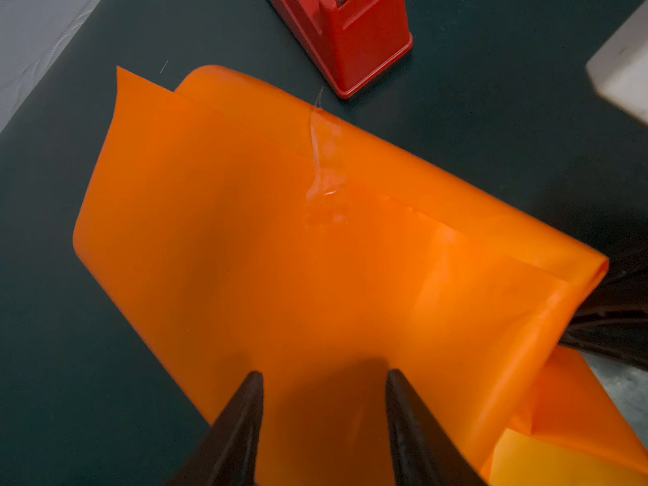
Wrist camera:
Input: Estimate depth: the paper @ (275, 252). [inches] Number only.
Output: 4.3
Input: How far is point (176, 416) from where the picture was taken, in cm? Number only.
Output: 20.4
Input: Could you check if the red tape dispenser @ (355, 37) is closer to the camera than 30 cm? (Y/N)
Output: Y
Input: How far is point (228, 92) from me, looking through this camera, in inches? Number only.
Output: 5.4
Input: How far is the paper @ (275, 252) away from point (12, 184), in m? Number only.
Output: 0.379
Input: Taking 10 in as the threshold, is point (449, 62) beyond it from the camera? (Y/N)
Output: N
